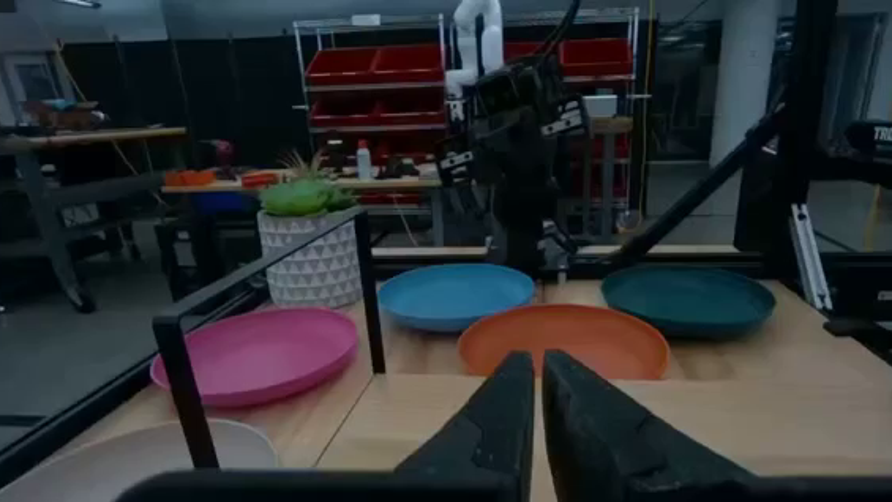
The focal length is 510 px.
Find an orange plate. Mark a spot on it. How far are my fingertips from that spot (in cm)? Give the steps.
Where the fingertips would meet: pixel (545, 378), depth ≈ 11.0 cm
Orange plate: pixel (608, 338), depth ≈ 54.9 cm
Forward = object depth − fingertip depth = 54.9 − 11.0 = 43.9 cm
Right of the fingertips ≈ 10.9 cm
Down from the fingertips ≈ 3.5 cm
Distance = √(forward² + right² + down²) = √(43.9² + 10.9² + 3.5²) = 45.4 cm
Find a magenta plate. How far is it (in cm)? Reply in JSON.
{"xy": [264, 354], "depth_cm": 53.2}
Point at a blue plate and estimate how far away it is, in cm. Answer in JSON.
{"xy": [436, 299], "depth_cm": 66.7}
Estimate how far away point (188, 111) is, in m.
3.631
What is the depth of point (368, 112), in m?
3.558
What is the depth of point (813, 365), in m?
0.491
